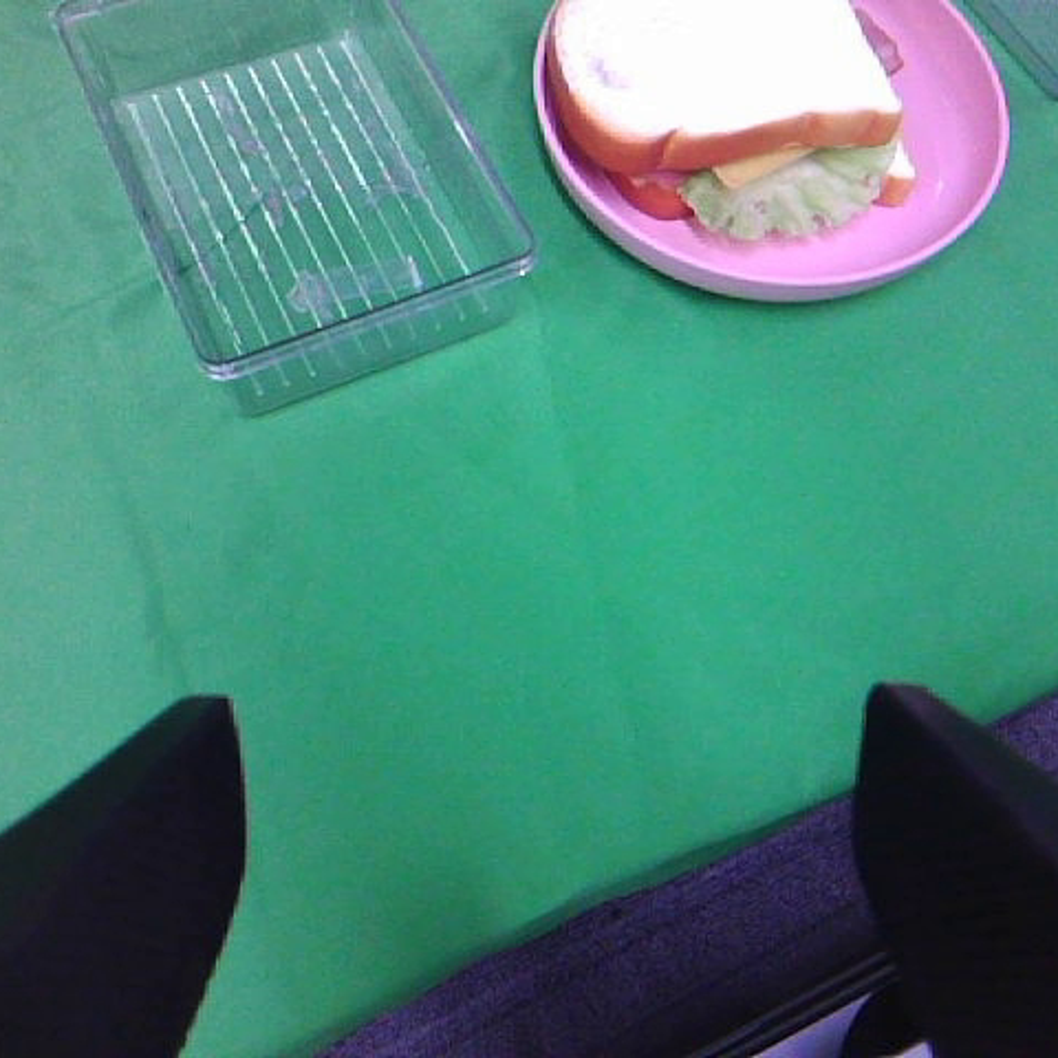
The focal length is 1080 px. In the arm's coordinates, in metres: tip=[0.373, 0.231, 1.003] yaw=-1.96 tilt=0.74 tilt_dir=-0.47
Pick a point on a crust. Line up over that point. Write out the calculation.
Crust: at (631, 155)
Spot straight below the gripper: (470, 858)
Gap right in the image ~ 0.056 m
Gap up in the image ~ 0.269 m
Image right, in the arm's axes = (cos(yaw), sin(yaw)) = (cos(-1.96), sin(-1.96)) = (-0.379, -0.925)
Image up, in the arm's axes = (-sin(yaw), cos(yaw)) = (0.925, -0.379)
Move = gap right * image right + gap up * image up = 0.056 * (-0.379, -0.925) + 0.269 * (0.925, -0.379) = (0.228, -0.154) m
Goal = tip + move = (0.373, 0.231) + (0.228, -0.154) = (0.601, 0.077) m
Length of the move = sqrt(0.228**2 + (-0.154)**2) = 0.275 m
Lined up already (within 0.02 m)? 0.275 >= 0.02, so no
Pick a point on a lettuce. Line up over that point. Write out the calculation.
Lettuce: at (827, 186)
Spot straight below the gripper: (470, 858)
Gap right in the image ~ 0.145 m
Gap up in the image ~ 0.274 m
Image right, in the arm's axes = (cos(yaw), sin(yaw)) = (cos(-1.96), sin(-1.96)) = (-0.379, -0.925)
Image up, in the arm's axes = (-sin(yaw), cos(yaw)) = (0.925, -0.379)
Move = gap right * image right + gap up * image up = 0.145 * (-0.379, -0.925) + 0.274 * (0.925, -0.379) = (0.198, -0.238) m
Goal = tip + move = (0.373, 0.231) + (0.198, -0.238) = (0.571, -0.007) m
Length of the move = sqrt(0.198**2 + (-0.238)**2) = 0.310 m
Lined up already (within 0.02 m)? 0.310 >= 0.02, so no
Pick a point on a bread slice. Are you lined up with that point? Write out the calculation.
Bread slice: at (662, 82)
Spot straight below the gripper: (470, 858)
Gap right in the image ~ 0.067 m
Gap up in the image ~ 0.298 m
Image right, in the arm's axes = (cos(yaw), sin(yaw)) = (cos(-1.96), sin(-1.96)) = (-0.379, -0.925)
Image up, in the arm's axes = (-sin(yaw), cos(yaw)) = (0.925, -0.379)
Move = gap right * image right + gap up * image up = 0.067 * (-0.379, -0.925) + 0.298 * (0.925, -0.379) = (0.250, -0.175) m
Goal = tip + move = (0.373, 0.231) + (0.250, -0.175) = (0.623, 0.056) m
Length of the move = sqrt(0.250**2 + (-0.175)**2) = 0.305 m
Lined up (within 0.02 m)? 0.305 >= 0.02, so no
